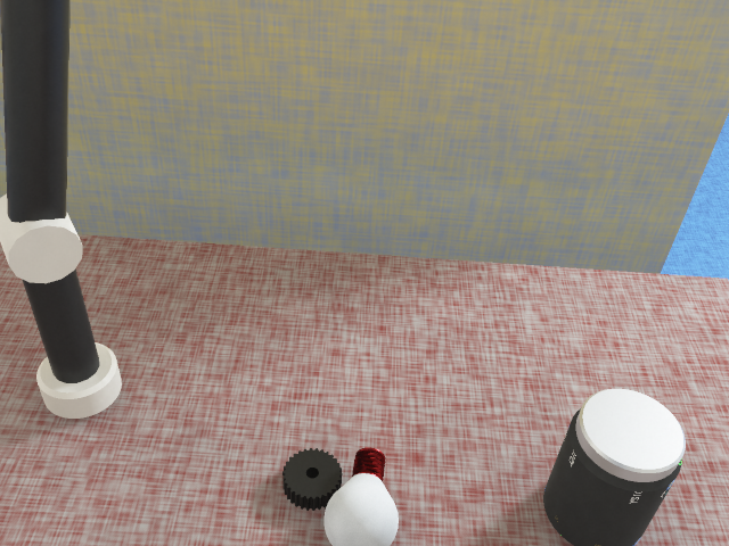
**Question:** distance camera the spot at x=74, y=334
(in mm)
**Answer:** about 619 mm

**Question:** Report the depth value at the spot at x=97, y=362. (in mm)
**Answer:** about 663 mm

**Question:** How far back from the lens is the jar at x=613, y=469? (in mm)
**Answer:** about 529 mm

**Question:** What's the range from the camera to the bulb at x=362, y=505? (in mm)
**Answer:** about 553 mm

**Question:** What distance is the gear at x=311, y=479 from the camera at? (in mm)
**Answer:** about 613 mm

